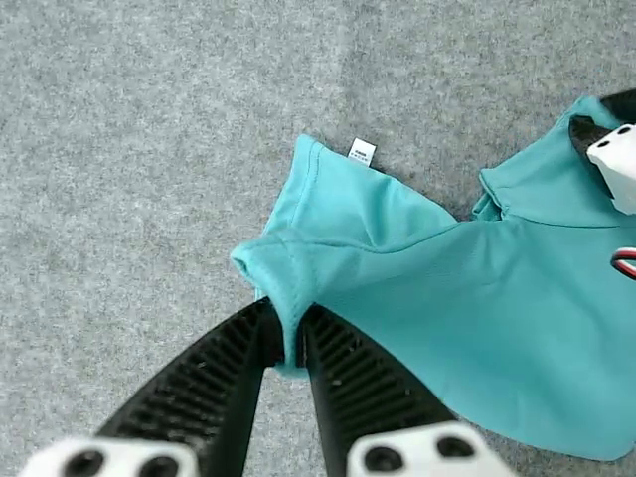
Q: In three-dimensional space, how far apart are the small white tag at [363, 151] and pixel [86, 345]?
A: About 25.8 cm, straight-line.
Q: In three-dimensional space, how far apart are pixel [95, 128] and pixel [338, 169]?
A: About 20.2 cm, straight-line.
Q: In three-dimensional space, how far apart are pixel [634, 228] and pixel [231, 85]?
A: About 27.5 cm, straight-line.
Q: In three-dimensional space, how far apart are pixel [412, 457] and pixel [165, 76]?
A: About 34.0 cm, straight-line.
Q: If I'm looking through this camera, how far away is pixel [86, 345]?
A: I'd estimate 35.4 cm.
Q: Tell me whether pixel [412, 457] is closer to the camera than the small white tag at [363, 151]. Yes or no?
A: yes
